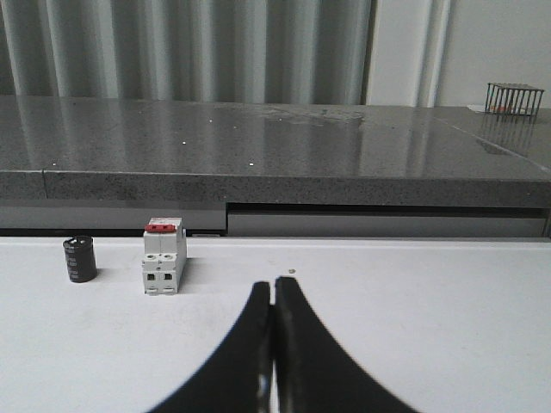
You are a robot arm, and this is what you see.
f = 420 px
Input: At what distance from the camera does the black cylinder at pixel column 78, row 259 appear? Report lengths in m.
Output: The depth is 0.471 metres.
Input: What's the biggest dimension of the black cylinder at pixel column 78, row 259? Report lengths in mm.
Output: Maybe 53 millimetres.
